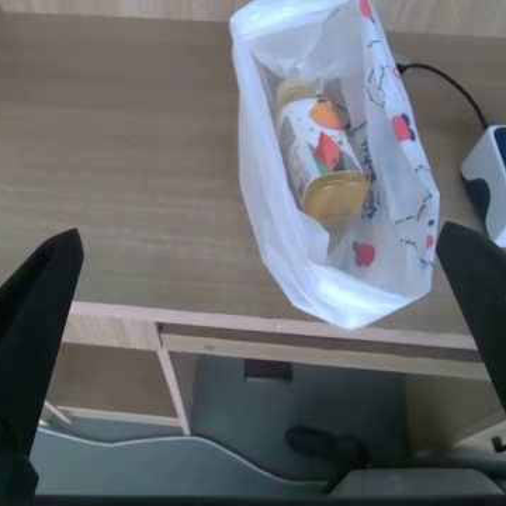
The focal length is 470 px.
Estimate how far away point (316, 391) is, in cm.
107.7
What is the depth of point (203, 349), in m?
0.541
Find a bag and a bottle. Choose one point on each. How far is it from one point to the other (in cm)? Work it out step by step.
Bag: pixel (335, 283), depth ~ 34.4 cm
Bottle: pixel (329, 180), depth ~ 43.6 cm
Offset in the image plane ~ 9.4 cm
Depth offset = 43.6 - 34.4 = 9.2 cm
Distance = sqrt(offset in the image plane**2 + depth offset**2) = sqrt(9.4**2 + 9.2**2) = 13.2 cm
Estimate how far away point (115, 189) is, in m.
0.499
